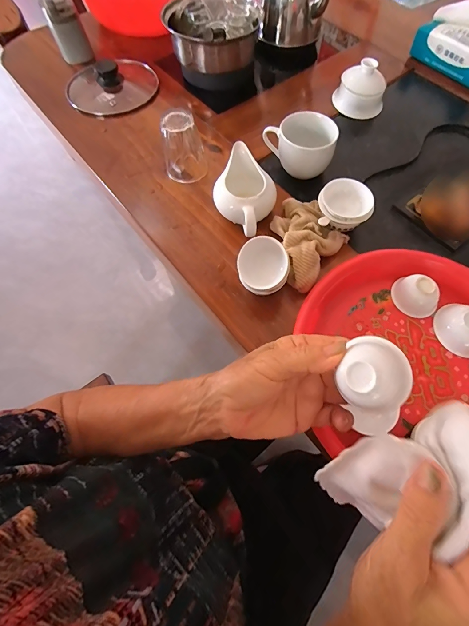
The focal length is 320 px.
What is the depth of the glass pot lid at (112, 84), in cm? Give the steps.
Edges: (65, 97), (158, 78)
Real span ~ 16.2 cm
Apparent span = sqrt((158 - 65)**2 + (97 - 78)**2) = 95 px
Distance from the camera = focal length * real span / apparent span = 320 * 16.2 / 95 = 54.6 cm
